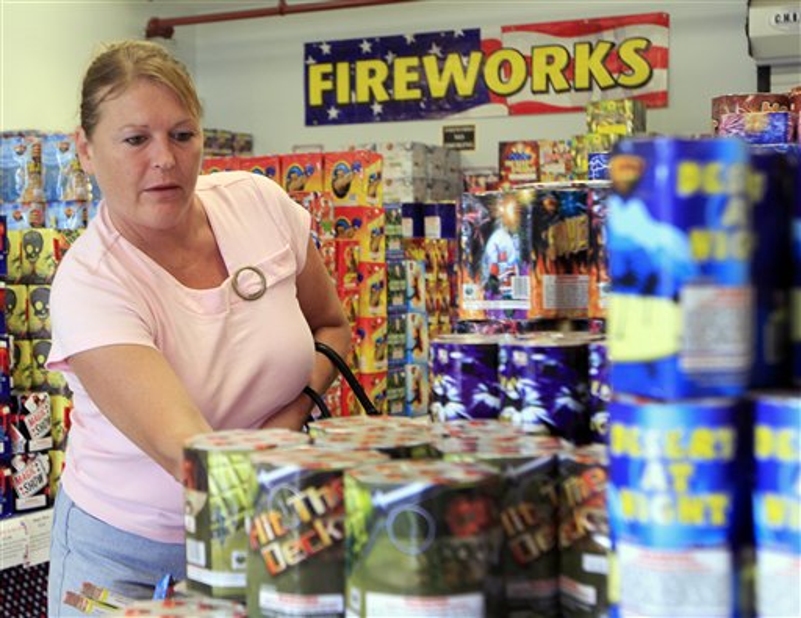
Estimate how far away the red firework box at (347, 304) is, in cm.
572.1
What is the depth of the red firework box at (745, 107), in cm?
366.8
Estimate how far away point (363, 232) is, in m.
5.746
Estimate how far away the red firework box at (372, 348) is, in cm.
589.5
